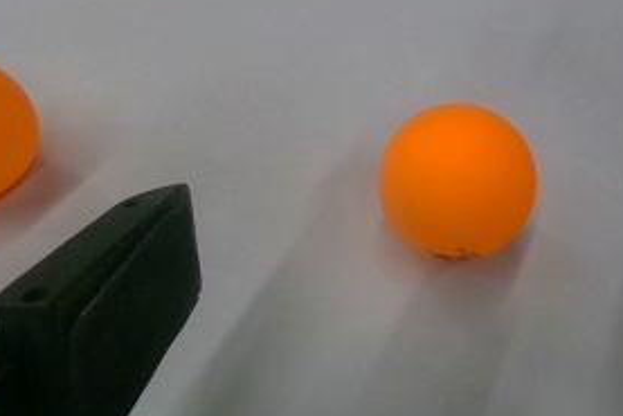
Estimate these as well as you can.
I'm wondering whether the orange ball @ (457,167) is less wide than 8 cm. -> yes
